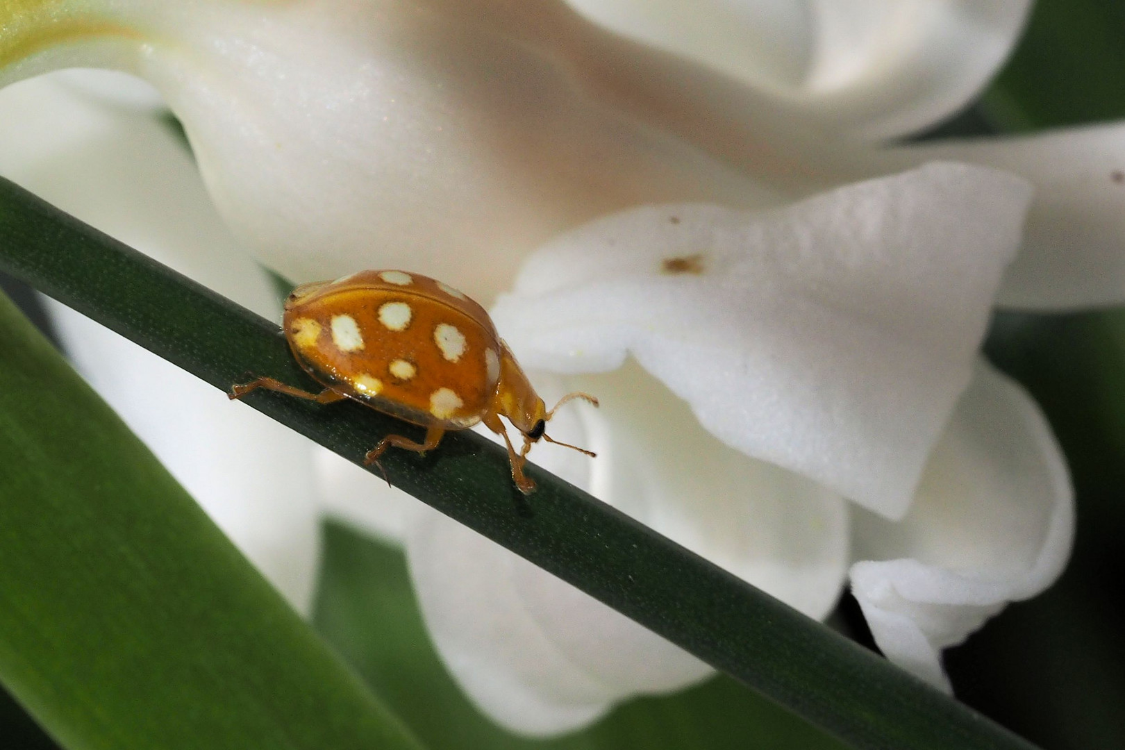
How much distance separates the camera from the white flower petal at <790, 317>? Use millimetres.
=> 34 millimetres
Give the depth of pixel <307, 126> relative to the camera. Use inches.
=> 1.4 inches
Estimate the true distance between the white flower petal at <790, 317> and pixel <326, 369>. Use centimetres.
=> 1.0 centimetres
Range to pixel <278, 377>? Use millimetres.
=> 28 millimetres
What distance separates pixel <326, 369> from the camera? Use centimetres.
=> 3.0 centimetres
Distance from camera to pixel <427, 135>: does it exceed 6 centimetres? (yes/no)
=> no
